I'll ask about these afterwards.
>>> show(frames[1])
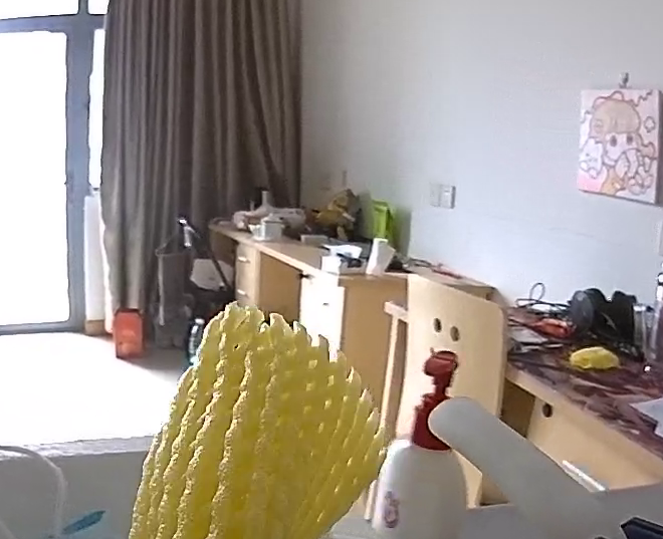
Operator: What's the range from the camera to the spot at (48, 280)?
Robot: 11.7 ft
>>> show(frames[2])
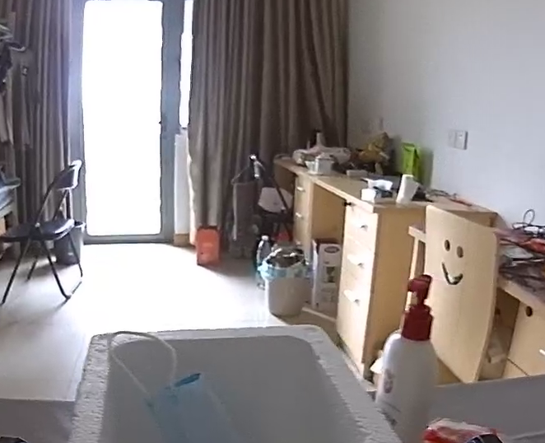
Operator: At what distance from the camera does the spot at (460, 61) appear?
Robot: 7.4 ft
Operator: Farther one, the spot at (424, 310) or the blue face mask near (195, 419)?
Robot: the spot at (424, 310)
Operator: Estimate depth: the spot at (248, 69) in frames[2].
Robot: 12.1 ft
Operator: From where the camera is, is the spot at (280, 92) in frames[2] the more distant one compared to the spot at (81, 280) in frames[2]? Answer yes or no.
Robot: yes
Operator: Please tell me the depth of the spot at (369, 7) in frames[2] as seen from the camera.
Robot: 11.0 ft
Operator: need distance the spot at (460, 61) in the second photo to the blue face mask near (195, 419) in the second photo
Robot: 7.8 ft
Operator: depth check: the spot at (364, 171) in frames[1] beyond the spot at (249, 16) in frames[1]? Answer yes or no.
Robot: no
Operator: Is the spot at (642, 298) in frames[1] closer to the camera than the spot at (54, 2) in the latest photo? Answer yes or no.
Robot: yes
